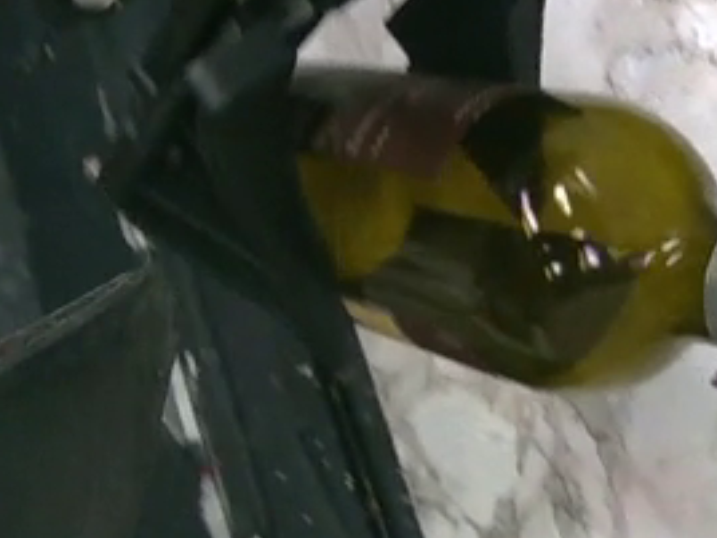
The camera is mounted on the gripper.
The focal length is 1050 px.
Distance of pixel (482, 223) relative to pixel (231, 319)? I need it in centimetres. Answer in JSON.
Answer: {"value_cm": 28.2}
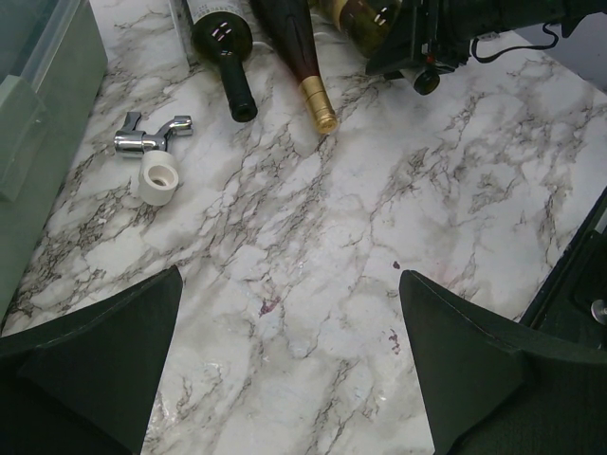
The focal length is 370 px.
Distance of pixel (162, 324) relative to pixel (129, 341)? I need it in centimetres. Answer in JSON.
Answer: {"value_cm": 2.5}
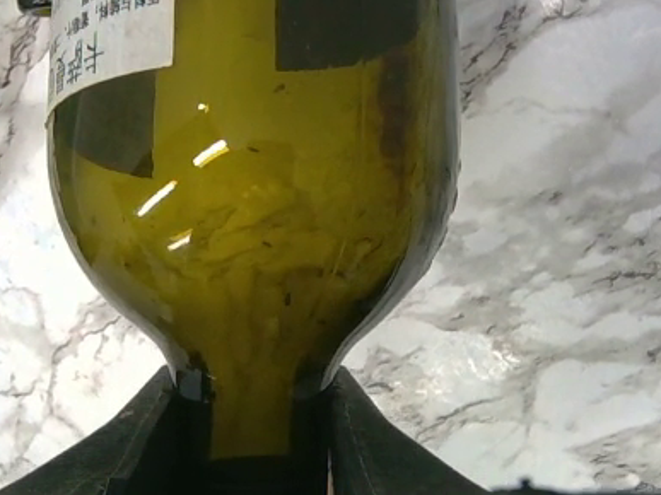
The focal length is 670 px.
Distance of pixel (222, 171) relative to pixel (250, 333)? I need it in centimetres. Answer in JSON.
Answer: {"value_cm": 2.7}
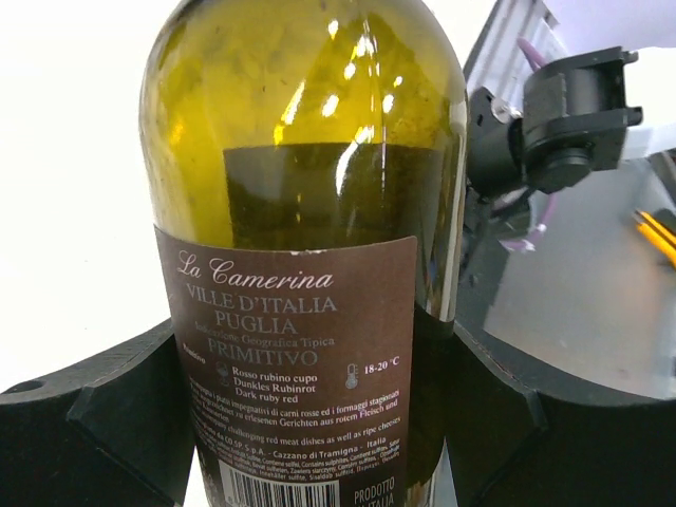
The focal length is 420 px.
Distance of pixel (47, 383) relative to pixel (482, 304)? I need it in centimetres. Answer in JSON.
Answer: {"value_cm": 37.5}
